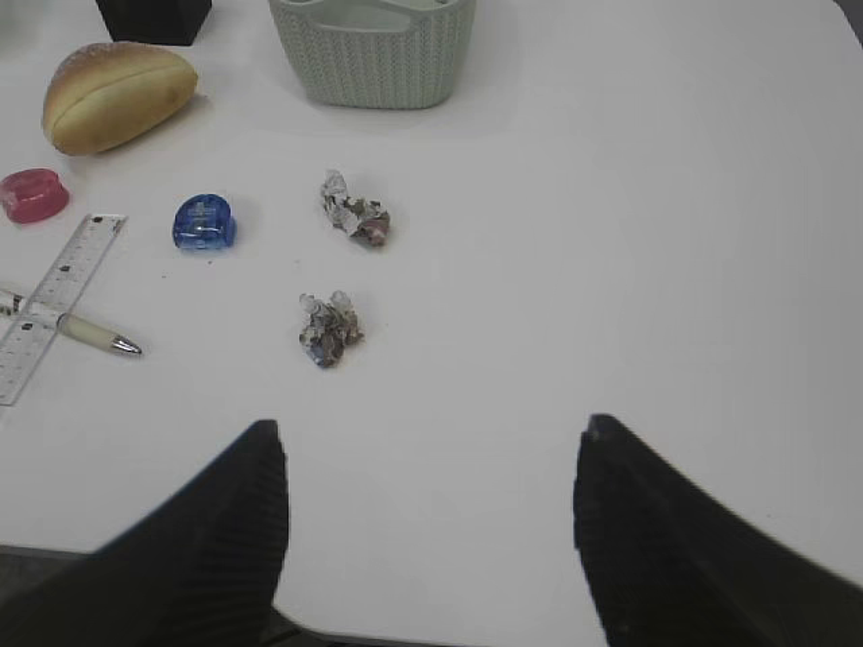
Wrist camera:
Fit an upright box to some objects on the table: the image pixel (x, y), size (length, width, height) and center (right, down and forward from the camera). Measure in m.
1. crumpled foil: [332, 326]; [0.036, 0.036, 0.028]; [-0.060, 0.003, 0.392] m
2. crumpled foil: [366, 221]; [0.059, 0.029, 0.028]; [-0.051, -0.076, 0.446] m
3. blue plastic cap: [204, 221]; [0.037, 0.036, 0.020]; [-0.150, -0.065, 0.445] m

